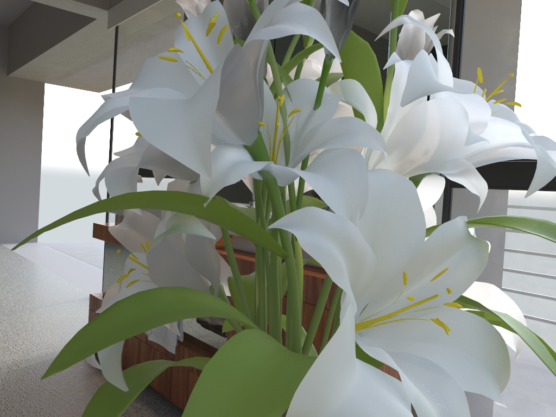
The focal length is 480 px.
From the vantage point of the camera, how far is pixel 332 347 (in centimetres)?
26

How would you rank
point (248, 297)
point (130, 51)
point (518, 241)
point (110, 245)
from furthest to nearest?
point (130, 51), point (518, 241), point (110, 245), point (248, 297)

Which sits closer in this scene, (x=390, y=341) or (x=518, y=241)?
(x=390, y=341)

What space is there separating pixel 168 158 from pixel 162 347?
1.80 meters

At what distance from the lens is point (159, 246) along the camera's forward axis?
380 millimetres

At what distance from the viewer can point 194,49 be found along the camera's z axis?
0.38m

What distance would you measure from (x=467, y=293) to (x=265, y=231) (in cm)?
27

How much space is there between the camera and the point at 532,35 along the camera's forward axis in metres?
3.44

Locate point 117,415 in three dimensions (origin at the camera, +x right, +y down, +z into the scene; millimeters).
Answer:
(-109, 143, 327)

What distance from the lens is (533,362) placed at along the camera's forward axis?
18.9 ft

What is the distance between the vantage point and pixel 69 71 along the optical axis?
611 centimetres

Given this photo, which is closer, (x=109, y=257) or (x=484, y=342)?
(x=484, y=342)

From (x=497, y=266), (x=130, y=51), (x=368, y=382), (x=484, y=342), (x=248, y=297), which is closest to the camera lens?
(x=368, y=382)

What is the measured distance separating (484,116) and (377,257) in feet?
0.43

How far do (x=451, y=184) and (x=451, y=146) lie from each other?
127cm

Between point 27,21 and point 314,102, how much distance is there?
260 inches

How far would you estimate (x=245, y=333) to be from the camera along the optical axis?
30cm

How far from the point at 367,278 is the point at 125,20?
12.4 feet

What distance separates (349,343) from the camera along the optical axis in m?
0.27

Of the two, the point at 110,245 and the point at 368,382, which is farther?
the point at 110,245

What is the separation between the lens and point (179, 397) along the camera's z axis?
6.32ft

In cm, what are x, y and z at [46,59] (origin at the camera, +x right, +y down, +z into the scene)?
(-269, -167, 560)

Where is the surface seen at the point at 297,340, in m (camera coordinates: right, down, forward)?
(0.02, 0.12, 0.41)
